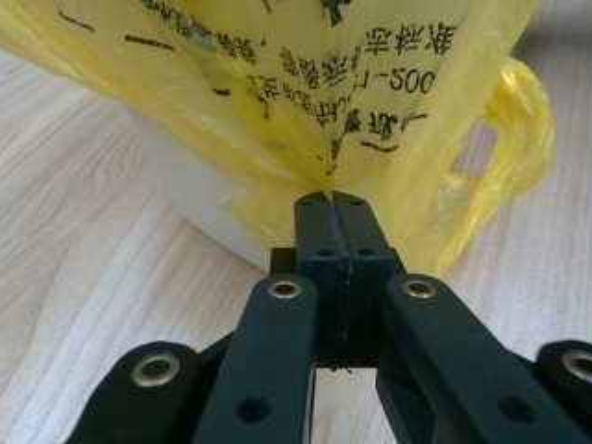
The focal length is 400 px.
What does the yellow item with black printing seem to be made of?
Thin plastic film
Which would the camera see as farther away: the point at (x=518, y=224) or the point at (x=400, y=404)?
The point at (x=518, y=224) is further.
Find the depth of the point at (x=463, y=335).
That's 63 millimeters.
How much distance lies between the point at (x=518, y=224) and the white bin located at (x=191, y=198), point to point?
145 millimeters or so.
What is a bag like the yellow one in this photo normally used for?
Holding or carrying things, or lining a bin
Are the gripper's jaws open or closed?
The gripper's jaws are closed.
